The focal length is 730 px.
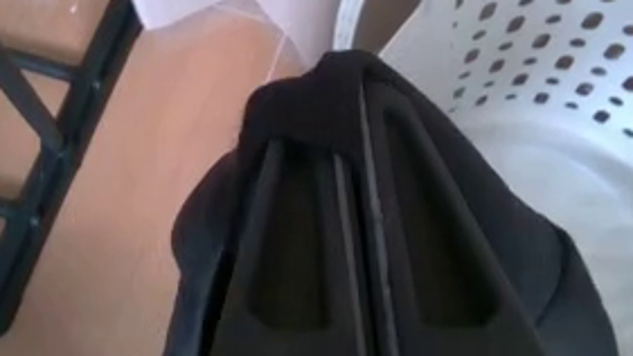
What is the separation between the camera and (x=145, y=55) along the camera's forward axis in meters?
0.843

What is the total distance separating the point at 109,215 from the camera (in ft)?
2.558

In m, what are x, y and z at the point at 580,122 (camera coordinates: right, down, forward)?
(0.271, -0.058, 0.769)

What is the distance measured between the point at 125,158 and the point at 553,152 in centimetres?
46.2

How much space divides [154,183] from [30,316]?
183 millimetres

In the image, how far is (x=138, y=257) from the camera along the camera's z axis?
76.7 cm

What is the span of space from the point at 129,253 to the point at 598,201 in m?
0.493

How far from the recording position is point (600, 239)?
0.775m

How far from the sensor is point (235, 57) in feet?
2.788

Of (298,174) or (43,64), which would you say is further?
(43,64)

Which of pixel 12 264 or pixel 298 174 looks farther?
pixel 12 264

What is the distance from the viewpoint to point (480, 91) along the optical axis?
2.390ft

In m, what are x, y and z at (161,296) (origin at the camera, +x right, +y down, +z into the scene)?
(-0.159, 0.120, 0.755)

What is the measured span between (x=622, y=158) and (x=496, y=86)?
0.162 m

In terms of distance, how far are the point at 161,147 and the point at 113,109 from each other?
7.2cm

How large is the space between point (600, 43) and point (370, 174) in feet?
2.071

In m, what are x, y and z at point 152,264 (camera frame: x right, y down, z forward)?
(-0.171, 0.089, 0.766)

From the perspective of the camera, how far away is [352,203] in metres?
0.091

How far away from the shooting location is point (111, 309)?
74.8 cm

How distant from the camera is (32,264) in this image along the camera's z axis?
2.461 ft
